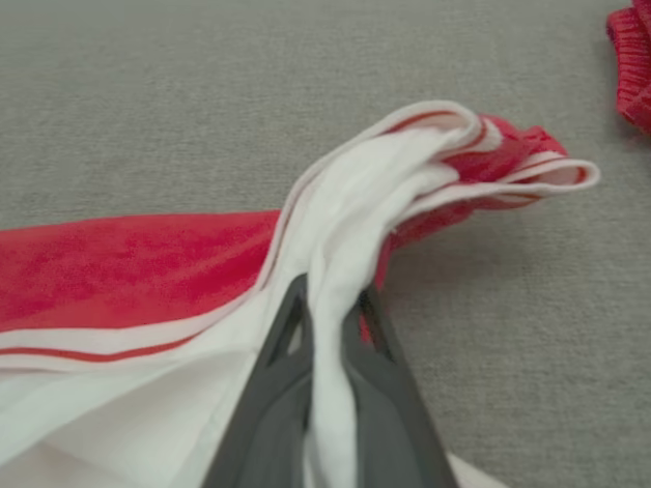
depth of the spot at pixel <26, 164> = 0.218m
the spot at pixel <219, 161> camera depth = 0.207m
the spot at pixel <428, 12>-the spot at pixel <1, 291> closer to camera = the spot at pixel <1, 291>
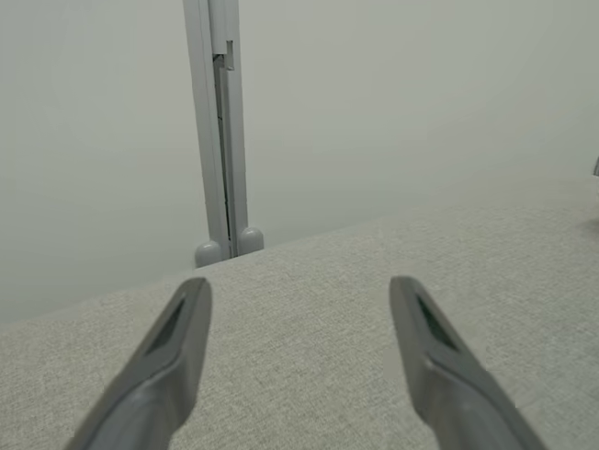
depth of the spot at pixel <286, 213> = 0.729m
the spot at pixel <310, 140> camera depth = 0.702m
the spot at pixel <535, 349>-the spot at pixel <551, 112> closer to camera = the spot at pixel <535, 349>
